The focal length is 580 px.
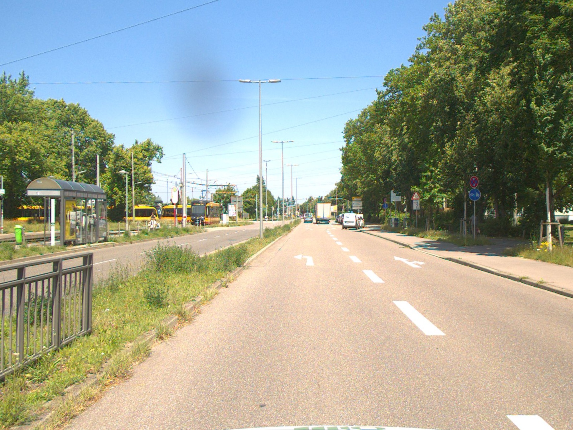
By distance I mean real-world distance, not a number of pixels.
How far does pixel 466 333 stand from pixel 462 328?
0.92 feet

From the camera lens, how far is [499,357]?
20.6 feet

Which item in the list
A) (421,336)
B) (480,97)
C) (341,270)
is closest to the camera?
(421,336)

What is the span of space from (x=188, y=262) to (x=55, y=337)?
26.5ft

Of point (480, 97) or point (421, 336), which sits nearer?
point (421, 336)

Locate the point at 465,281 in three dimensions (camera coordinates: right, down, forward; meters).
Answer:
(4.28, 1.52, 13.71)

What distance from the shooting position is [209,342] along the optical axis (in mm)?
7027

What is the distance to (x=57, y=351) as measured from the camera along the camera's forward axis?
558 centimetres

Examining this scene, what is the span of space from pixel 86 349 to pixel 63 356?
0.35 meters

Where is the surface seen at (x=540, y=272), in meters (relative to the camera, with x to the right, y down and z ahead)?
(6.70, 1.45, 15.01)

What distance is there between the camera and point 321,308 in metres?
9.60

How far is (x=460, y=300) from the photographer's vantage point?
10561 mm

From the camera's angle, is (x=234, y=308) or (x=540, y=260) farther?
(x=540, y=260)

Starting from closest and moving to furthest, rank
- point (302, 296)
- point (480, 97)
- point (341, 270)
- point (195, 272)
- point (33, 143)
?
point (302, 296) < point (195, 272) < point (341, 270) < point (480, 97) < point (33, 143)

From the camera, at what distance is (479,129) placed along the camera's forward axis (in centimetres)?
3472

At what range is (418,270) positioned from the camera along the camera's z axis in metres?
16.7

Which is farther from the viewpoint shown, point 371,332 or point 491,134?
point 491,134

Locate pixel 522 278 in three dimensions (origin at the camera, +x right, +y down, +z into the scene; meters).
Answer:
(5.78, 1.47, 13.98)

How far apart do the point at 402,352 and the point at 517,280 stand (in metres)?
8.86

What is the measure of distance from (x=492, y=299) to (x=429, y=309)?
1966 millimetres

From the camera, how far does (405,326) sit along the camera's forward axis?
26.5ft

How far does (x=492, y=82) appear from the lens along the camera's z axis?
34010 millimetres

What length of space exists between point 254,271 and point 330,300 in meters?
5.57
